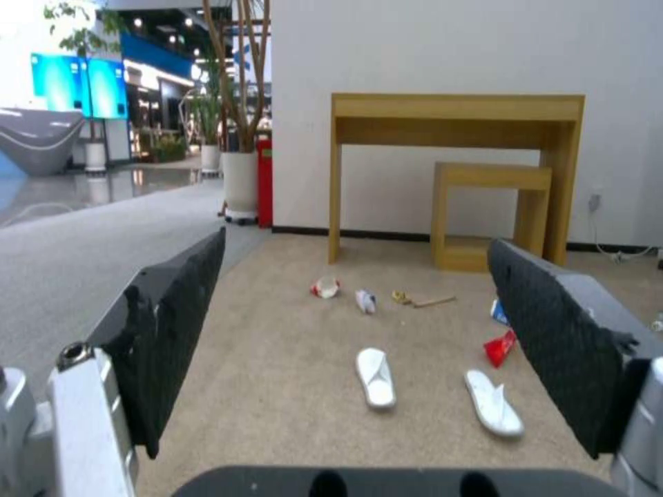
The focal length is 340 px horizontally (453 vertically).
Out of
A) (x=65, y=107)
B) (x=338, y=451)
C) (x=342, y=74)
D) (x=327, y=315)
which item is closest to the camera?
(x=338, y=451)

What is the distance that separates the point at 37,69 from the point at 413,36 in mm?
6861

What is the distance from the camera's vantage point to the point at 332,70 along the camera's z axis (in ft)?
7.74

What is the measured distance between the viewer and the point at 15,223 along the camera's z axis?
8.928 feet

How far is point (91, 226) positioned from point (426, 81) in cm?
274.8

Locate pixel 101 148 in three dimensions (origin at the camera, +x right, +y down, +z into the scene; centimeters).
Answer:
(-446.1, -146.7, 636.4)

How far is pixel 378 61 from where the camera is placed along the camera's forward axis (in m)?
2.31

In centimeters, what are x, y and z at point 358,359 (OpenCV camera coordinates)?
(8.8, 26.3, 107.0)

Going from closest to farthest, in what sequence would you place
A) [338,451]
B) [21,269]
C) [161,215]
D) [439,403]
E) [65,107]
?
[338,451] → [439,403] → [21,269] → [161,215] → [65,107]

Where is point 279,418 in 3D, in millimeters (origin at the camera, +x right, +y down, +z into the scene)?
(-136, 331, 866)

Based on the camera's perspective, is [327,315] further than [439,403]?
Yes

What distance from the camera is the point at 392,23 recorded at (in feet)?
7.42

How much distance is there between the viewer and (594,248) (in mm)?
2351

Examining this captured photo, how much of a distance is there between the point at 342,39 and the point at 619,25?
70.36 inches

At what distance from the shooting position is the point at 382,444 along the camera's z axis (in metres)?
0.80

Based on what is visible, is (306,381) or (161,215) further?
(161,215)

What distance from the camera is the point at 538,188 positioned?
5.890ft

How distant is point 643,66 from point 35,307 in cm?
354.0

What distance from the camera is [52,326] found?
1.26m

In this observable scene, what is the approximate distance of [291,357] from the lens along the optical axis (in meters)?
1.12

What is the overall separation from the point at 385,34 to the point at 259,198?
131.7 cm

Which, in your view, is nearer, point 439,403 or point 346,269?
point 439,403

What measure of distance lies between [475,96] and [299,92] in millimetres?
1221
